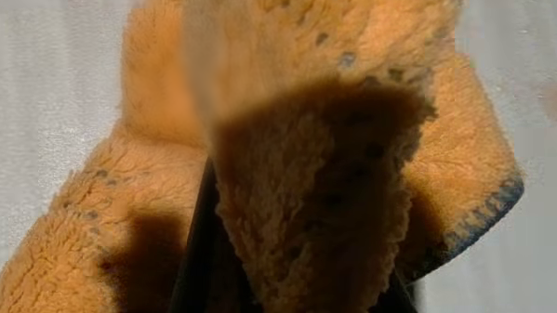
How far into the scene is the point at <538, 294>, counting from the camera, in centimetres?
approx. 15.6cm
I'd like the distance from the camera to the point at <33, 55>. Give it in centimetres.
approx. 15.4cm
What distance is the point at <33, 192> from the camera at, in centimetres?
approx. 14.8cm
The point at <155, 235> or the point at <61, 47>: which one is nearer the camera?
the point at <155, 235>
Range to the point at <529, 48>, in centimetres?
approx. 16.6cm
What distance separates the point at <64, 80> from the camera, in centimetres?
approx. 15.4cm
